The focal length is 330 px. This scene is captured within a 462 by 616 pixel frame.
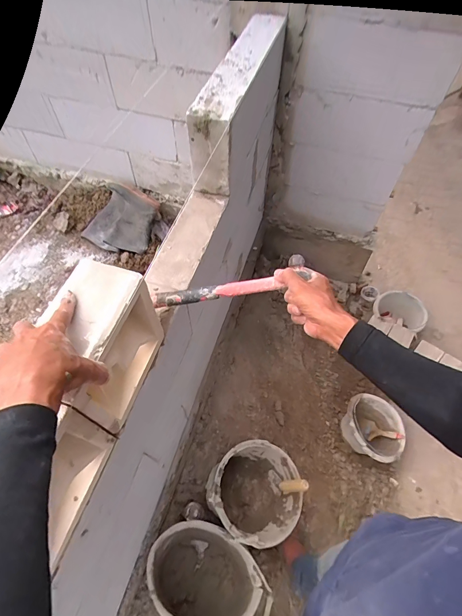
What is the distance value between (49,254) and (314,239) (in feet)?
3.901

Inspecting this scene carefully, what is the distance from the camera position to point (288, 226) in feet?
4.980

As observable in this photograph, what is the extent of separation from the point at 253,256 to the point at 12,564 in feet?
4.172

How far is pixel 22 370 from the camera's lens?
30.8cm

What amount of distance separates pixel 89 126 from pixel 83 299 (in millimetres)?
1159

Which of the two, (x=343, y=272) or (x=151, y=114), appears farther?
(x=343, y=272)

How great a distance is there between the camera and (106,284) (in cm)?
47.4

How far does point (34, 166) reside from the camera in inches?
60.30

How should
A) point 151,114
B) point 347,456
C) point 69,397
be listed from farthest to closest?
point 347,456 → point 151,114 → point 69,397

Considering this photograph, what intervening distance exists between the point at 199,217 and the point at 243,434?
2.791ft

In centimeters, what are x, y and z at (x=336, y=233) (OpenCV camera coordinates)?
(47.0, -33.0, 147.8)

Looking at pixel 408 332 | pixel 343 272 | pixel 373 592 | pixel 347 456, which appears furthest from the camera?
pixel 343 272

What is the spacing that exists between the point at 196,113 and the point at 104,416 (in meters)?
0.592

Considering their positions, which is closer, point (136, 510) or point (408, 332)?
point (136, 510)

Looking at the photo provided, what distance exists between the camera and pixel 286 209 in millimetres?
1443

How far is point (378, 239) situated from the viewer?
200.2cm

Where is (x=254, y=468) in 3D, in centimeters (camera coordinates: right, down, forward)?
(8.3, 55.9, 115.6)

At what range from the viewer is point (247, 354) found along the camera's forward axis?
1424 mm

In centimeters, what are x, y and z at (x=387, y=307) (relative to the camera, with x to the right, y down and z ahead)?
(77.9, -0.1, 165.2)

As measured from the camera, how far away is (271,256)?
1.637 metres

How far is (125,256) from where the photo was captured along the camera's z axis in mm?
1522

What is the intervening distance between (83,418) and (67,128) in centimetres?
132.3

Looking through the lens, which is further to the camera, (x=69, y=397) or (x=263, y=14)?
(x=263, y=14)
